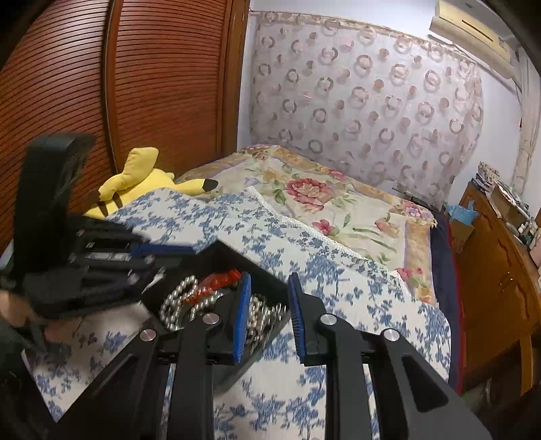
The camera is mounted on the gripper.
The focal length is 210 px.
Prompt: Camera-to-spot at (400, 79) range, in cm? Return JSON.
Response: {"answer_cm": 116.3}

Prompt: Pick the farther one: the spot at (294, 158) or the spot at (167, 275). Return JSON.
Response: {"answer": "spot at (294, 158)"}

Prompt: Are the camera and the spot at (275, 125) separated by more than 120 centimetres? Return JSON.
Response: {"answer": true}

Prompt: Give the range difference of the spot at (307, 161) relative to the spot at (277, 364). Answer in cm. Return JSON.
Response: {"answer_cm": 112.4}

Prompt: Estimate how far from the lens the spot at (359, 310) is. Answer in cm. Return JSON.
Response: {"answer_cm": 26.0}

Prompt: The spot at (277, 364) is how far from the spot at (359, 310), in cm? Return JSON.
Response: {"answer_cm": 13.9}

